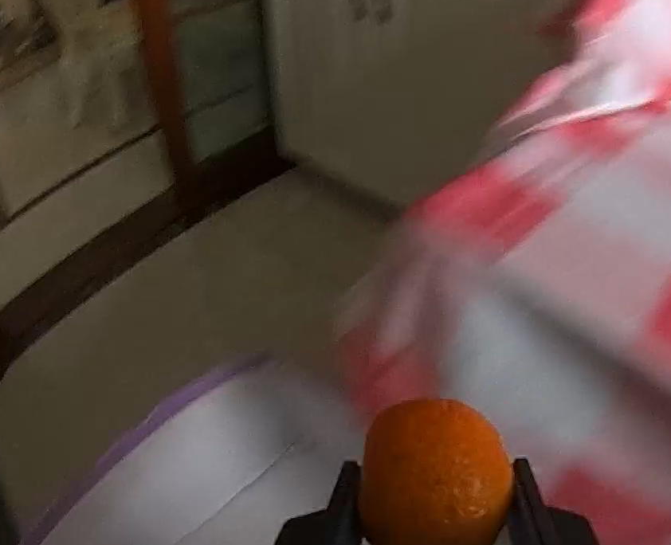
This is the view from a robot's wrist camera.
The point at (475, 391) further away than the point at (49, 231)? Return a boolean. false
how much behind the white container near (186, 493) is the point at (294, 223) 105.3 centimetres
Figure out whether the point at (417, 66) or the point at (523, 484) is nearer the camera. the point at (523, 484)
